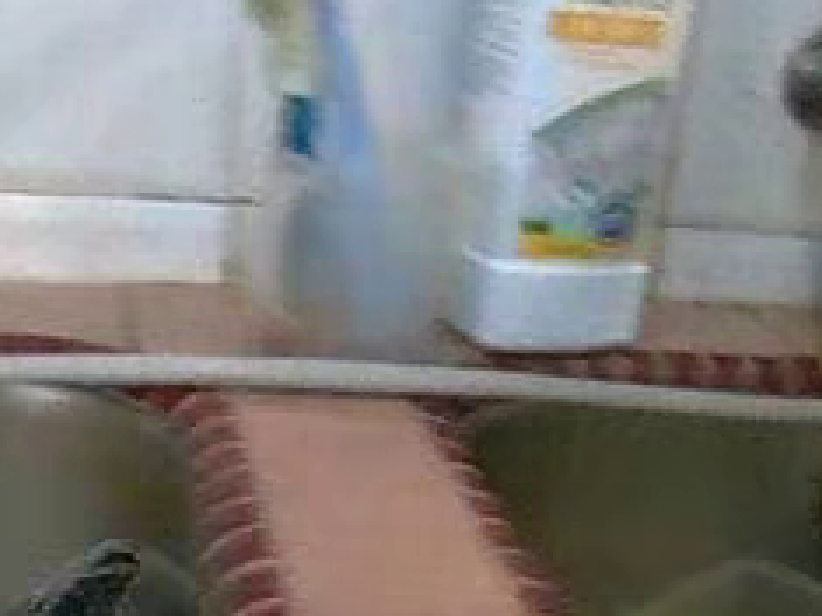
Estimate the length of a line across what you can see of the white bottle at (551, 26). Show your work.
True size ≈ 7.9 cm
Endpoints: (477, 14), (684, 49)
Size in the image = sqrt((684 - 477)^2 + (49 - 14)^2) = 210 px
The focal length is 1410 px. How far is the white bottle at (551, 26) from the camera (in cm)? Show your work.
Depth = focal length * true size / size in the image = 1410 * 7.9 / 210 = 53.0 cm
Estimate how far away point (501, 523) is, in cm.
43.5
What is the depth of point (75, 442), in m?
0.505
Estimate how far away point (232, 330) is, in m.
0.554
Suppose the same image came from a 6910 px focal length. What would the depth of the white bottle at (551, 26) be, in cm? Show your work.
Depth = focal length * true size / size in the image = 6910 * 7.9 / 210 = 259.9 cm
